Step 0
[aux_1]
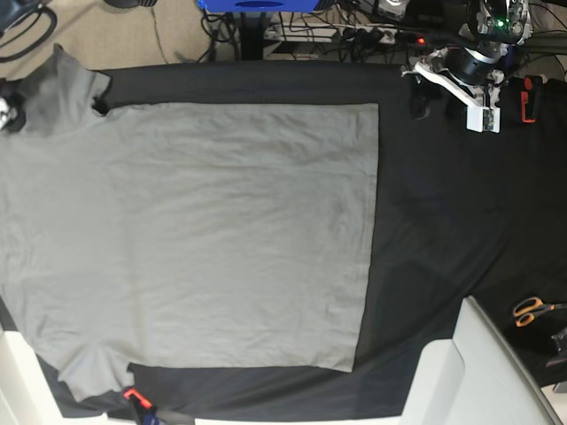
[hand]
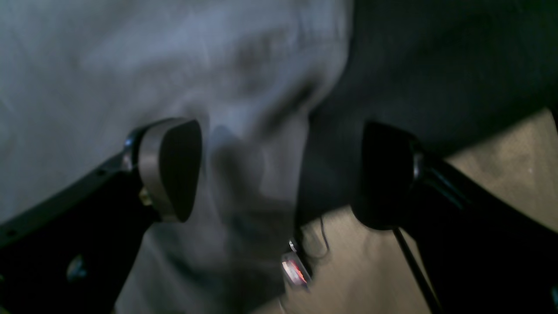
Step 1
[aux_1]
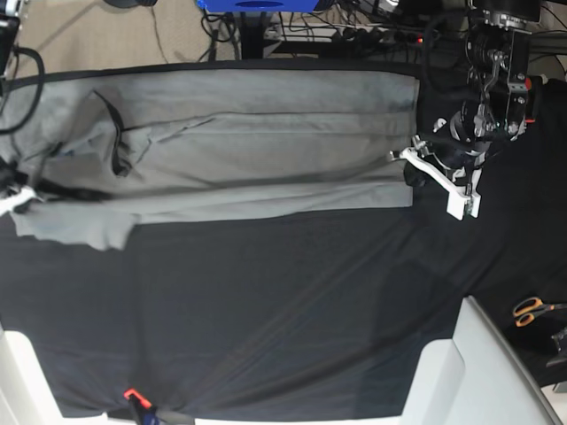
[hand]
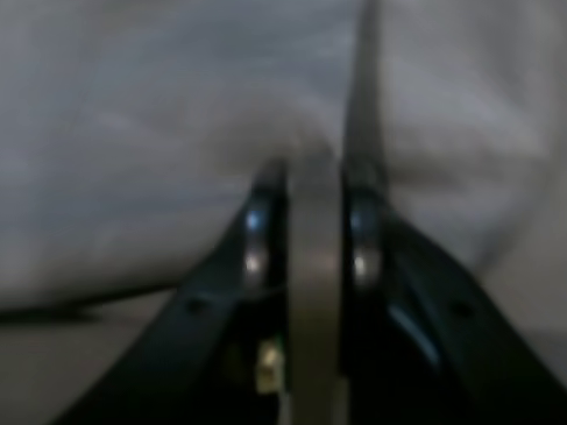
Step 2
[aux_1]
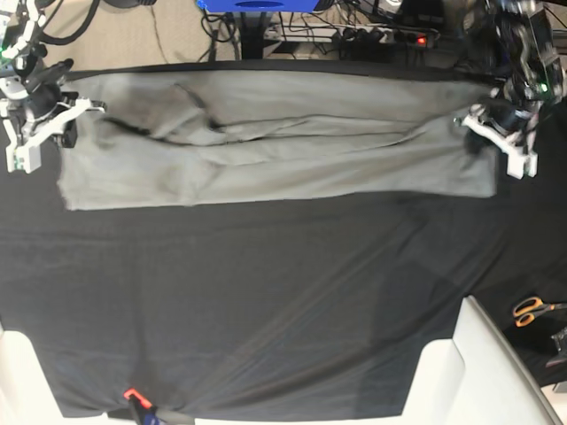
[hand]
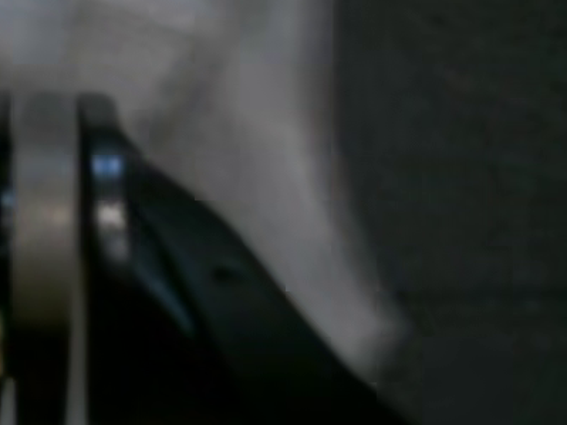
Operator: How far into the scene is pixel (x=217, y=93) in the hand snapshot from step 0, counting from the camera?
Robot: 12.5 cm.
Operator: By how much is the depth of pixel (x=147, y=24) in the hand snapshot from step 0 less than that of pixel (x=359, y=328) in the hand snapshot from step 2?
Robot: 7.0 cm.
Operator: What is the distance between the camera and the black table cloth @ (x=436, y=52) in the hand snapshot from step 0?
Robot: 11.5 cm.
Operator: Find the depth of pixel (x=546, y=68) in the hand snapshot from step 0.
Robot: 10.6 cm.
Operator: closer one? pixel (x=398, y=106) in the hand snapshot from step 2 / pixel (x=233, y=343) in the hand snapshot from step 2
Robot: Pixel (x=233, y=343) in the hand snapshot from step 2.
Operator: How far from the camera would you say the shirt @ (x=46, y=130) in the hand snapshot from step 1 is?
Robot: 15.9 cm.
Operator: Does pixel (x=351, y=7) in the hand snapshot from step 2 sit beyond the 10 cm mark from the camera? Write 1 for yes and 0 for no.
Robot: 1
